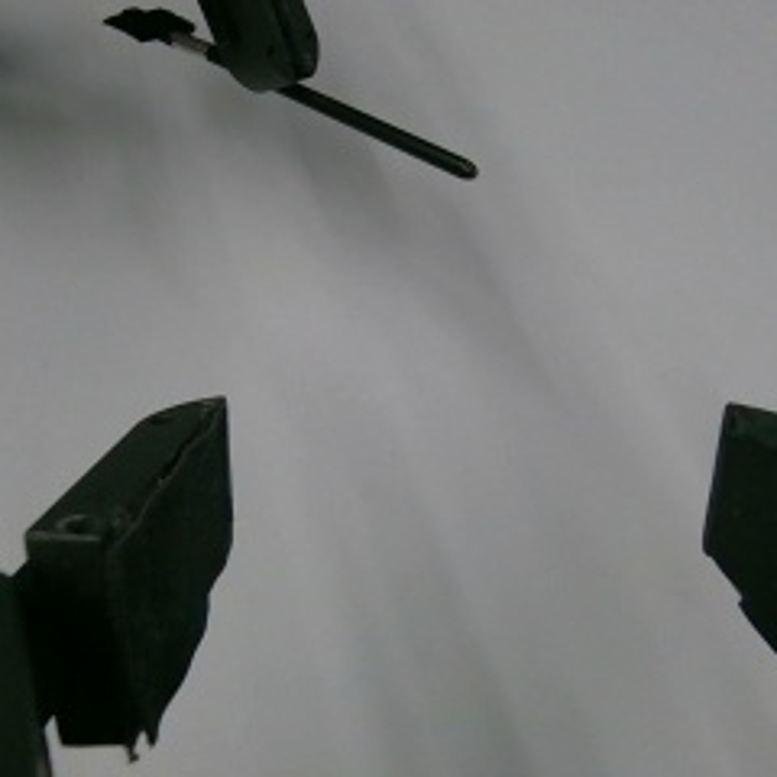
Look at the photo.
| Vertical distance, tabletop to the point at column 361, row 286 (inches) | 0 |
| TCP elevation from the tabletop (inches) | 5 |
